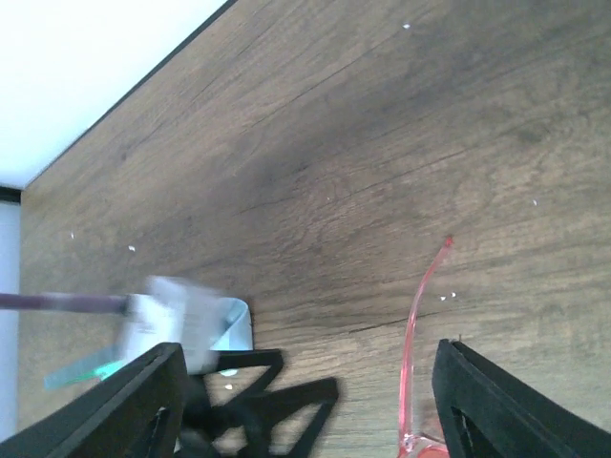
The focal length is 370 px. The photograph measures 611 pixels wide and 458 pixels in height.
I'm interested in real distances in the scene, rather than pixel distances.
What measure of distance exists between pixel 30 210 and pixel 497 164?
831 mm

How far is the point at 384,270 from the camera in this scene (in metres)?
0.299

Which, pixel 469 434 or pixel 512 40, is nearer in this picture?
pixel 469 434

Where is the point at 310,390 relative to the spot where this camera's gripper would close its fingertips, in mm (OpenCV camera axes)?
(2, 55, 110)

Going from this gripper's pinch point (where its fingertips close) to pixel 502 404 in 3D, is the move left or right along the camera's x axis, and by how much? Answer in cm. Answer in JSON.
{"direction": "right", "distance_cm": 3.3}

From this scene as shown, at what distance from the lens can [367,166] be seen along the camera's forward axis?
31.9 centimetres

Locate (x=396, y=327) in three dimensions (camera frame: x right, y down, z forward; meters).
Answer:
(0.072, 0.076, 0.287)

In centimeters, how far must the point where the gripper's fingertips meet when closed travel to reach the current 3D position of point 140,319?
12.6

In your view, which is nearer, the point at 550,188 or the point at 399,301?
the point at 550,188

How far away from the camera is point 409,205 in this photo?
294mm

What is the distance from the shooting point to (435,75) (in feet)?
0.963

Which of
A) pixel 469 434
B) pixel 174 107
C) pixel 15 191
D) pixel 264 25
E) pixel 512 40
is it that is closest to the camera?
pixel 469 434

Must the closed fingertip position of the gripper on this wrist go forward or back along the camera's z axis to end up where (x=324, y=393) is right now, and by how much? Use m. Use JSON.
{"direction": "forward", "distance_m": 0.118}

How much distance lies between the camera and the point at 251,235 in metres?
0.385

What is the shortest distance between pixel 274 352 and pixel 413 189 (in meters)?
0.164

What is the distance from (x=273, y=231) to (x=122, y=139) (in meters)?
0.340

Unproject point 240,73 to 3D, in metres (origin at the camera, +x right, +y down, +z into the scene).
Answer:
(-0.073, -0.179, 0.427)

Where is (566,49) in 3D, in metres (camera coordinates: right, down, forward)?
(0.175, -0.119, 0.245)

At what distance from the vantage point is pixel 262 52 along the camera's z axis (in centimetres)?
41.1

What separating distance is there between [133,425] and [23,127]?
2.440 feet

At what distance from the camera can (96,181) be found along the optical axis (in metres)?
0.589

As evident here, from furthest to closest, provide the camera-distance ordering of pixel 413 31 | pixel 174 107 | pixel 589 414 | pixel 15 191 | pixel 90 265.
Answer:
1. pixel 15 191
2. pixel 90 265
3. pixel 174 107
4. pixel 413 31
5. pixel 589 414

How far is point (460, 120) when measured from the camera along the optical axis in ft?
0.914

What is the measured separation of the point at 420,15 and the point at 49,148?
696mm

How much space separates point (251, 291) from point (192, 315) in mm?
205

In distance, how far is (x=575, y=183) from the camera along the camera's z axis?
233mm

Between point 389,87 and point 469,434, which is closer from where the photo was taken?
point 469,434
